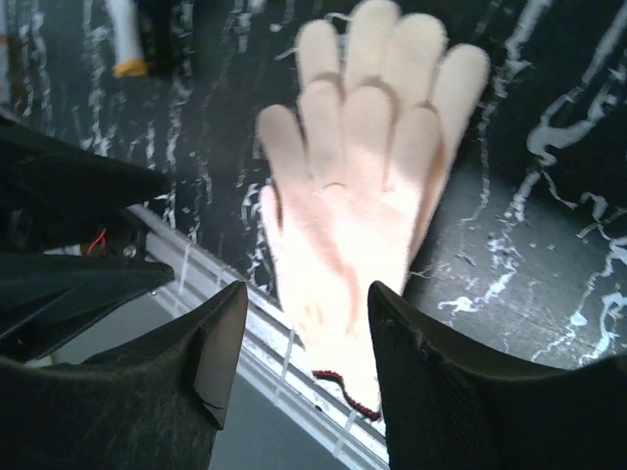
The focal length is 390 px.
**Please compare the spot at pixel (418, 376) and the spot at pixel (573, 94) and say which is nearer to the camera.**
The spot at pixel (418, 376).

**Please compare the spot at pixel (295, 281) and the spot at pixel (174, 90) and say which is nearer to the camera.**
The spot at pixel (295, 281).

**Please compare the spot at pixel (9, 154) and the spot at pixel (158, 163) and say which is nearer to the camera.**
The spot at pixel (9, 154).

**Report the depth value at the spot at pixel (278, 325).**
324 millimetres.

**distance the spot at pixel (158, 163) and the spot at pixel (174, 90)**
74 millimetres.

